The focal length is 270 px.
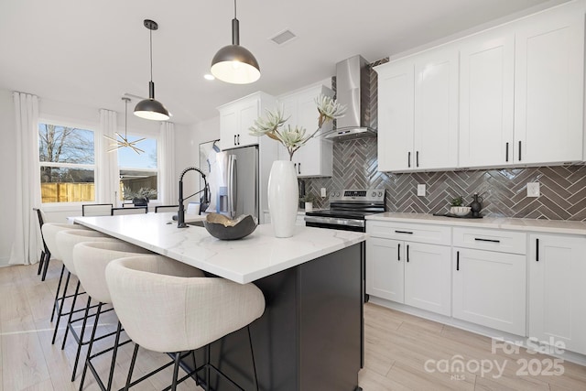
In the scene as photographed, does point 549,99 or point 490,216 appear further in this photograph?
point 490,216

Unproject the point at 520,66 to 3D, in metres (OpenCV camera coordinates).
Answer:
(1.81, -1.03, 2.11)

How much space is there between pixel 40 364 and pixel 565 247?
362 centimetres

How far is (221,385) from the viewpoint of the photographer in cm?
143

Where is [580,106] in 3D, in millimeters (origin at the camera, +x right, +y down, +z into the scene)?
(2060, -637, 1906)

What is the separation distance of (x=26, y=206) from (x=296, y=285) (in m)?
5.21

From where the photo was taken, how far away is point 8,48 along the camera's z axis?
2.90m

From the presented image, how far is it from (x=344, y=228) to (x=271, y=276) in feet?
5.65

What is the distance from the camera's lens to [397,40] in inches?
111

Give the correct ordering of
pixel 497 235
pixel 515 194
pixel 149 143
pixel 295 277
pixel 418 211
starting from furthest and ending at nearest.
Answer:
pixel 149 143 → pixel 418 211 → pixel 515 194 → pixel 497 235 → pixel 295 277

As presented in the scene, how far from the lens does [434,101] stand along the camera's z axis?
8.35 feet

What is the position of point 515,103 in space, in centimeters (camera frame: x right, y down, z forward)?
(180, -75, 214)

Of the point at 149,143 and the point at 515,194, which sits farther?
the point at 149,143

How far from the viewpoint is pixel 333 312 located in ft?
4.35

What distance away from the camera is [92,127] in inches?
193

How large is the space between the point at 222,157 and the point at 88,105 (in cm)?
285

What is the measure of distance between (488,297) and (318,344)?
1.66m

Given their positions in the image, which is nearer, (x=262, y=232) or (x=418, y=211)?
(x=262, y=232)

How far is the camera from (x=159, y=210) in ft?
14.2

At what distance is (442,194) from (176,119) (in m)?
5.28

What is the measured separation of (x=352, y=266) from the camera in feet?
4.93

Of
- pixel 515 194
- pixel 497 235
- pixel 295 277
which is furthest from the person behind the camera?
pixel 515 194

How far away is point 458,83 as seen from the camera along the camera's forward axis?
7.90 ft
